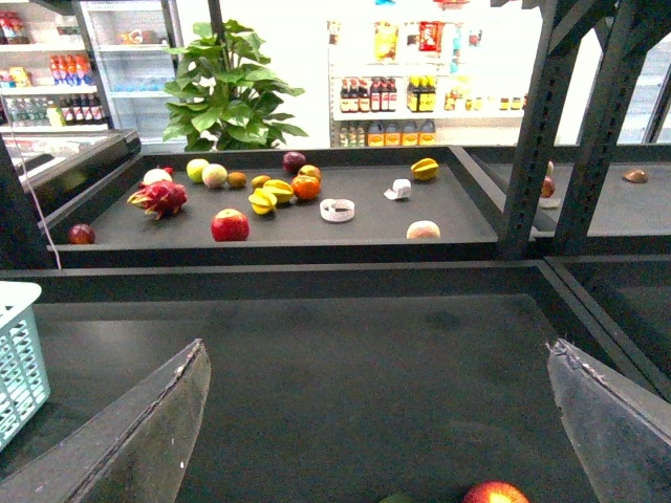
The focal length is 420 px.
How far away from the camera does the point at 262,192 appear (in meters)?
1.252

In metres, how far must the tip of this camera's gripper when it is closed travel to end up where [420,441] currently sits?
0.548

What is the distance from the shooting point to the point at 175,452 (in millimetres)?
84

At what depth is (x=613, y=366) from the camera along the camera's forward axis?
63.8cm

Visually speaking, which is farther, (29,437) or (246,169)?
(246,169)

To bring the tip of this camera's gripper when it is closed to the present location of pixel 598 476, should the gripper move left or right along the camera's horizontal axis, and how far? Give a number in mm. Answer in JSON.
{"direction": "right", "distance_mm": 45}

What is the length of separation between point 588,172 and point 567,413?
2.923ft

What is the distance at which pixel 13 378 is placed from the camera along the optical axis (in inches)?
22.04

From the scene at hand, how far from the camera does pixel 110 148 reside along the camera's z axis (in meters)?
1.399

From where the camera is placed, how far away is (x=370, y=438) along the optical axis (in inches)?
23.10

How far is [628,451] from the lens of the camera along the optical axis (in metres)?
0.075

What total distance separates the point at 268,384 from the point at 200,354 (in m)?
0.613

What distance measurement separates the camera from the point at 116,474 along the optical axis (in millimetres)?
66

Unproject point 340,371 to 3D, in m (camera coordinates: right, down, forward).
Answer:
(0.007, 0.192, 0.696)

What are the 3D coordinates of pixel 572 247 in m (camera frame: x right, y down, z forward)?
(0.530, -0.020, 0.928)

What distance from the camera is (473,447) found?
57.1 centimetres

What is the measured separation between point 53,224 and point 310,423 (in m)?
0.859

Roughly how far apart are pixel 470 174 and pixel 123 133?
1.263 metres

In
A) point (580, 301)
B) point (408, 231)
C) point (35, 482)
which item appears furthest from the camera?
point (408, 231)

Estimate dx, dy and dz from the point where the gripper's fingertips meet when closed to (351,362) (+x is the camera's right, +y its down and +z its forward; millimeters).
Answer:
(19, 158, 614)

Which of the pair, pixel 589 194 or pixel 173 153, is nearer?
pixel 589 194

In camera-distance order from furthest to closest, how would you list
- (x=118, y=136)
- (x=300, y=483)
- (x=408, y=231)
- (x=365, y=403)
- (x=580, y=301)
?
1. (x=118, y=136)
2. (x=408, y=231)
3. (x=580, y=301)
4. (x=365, y=403)
5. (x=300, y=483)

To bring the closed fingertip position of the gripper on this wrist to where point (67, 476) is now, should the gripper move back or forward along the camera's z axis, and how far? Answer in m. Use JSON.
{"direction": "back", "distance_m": 0.040}

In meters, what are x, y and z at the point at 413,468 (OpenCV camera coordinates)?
(0.103, 0.280, 0.547)

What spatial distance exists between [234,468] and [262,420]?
80mm

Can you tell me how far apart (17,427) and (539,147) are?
3.162ft

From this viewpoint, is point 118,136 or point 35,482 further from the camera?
point 118,136
